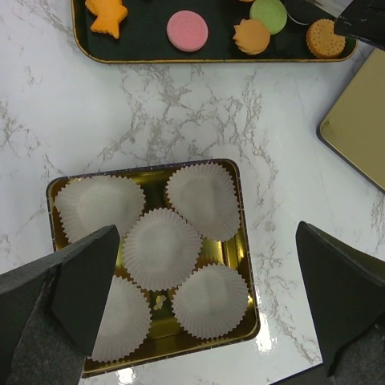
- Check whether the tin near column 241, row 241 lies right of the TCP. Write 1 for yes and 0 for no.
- 1
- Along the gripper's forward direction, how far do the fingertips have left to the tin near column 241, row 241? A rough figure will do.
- 8 cm
